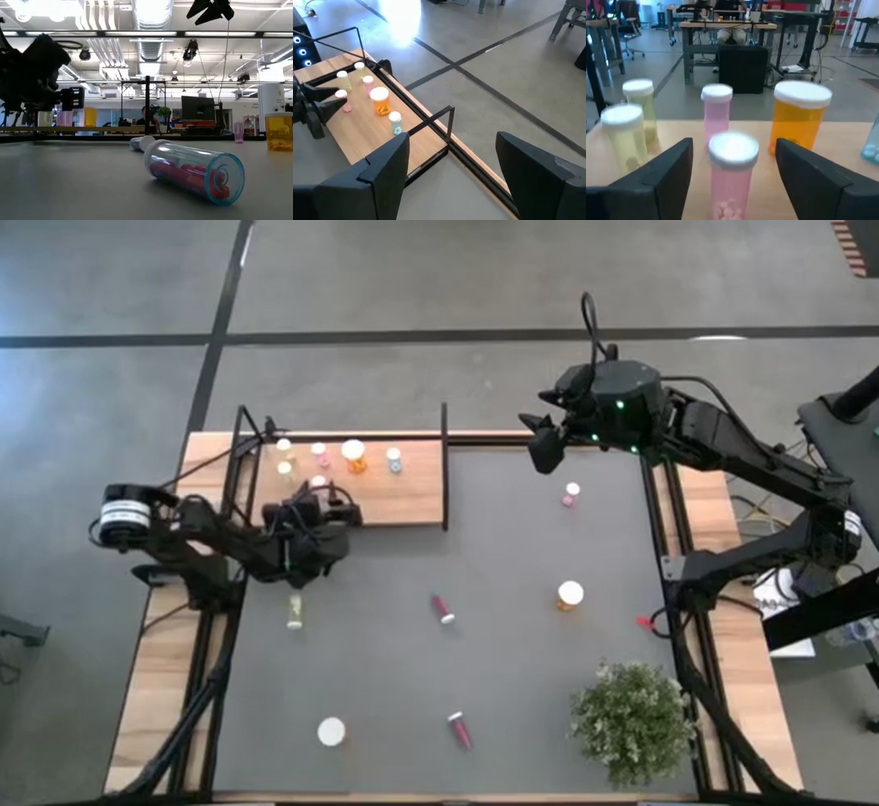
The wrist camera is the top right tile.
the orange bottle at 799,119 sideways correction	Right: 5.7cm.
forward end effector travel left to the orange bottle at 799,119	5.4cm.
